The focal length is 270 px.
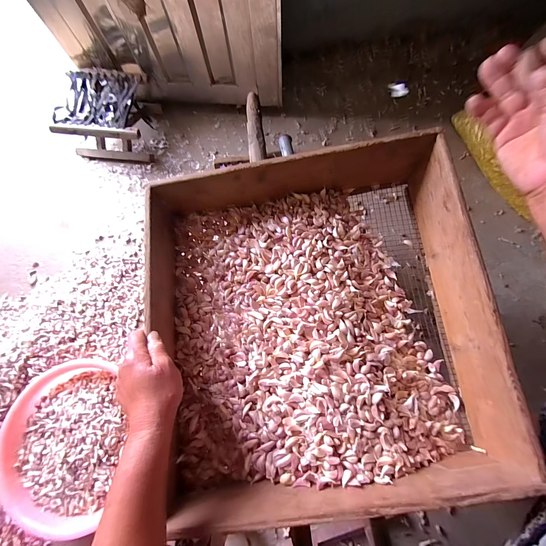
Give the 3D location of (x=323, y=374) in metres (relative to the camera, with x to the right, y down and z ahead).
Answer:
(0.075, 0.150, 0.395)

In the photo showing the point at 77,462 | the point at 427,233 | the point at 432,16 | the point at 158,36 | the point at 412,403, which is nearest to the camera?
the point at 412,403

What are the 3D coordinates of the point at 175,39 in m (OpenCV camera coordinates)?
(-0.284, -0.678, 0.779)

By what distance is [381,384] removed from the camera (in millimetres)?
396

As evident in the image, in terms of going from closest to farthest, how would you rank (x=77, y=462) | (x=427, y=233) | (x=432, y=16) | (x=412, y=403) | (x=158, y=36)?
1. (x=412, y=403)
2. (x=427, y=233)
3. (x=77, y=462)
4. (x=158, y=36)
5. (x=432, y=16)

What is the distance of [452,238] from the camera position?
0.408 meters

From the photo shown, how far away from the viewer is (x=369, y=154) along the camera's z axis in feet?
1.456

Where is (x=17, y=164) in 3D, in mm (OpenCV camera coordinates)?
(-978, -416, 1023)

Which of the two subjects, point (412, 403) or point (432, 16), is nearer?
point (412, 403)

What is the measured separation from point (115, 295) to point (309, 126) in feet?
2.833

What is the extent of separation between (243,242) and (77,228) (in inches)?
28.23

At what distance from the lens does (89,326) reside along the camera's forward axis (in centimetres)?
77.8

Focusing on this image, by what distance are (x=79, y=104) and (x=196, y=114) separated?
366 mm

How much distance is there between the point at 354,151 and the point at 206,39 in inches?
26.12

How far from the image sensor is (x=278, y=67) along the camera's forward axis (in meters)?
0.809

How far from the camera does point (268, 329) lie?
0.445 meters

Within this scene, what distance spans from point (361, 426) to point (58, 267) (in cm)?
96.4

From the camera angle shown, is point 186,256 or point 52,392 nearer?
point 186,256

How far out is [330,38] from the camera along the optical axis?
0.983 metres

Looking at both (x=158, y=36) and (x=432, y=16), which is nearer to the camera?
(x=158, y=36)

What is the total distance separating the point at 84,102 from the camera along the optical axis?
0.861 m

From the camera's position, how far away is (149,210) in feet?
1.413

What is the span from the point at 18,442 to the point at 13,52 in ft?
4.517
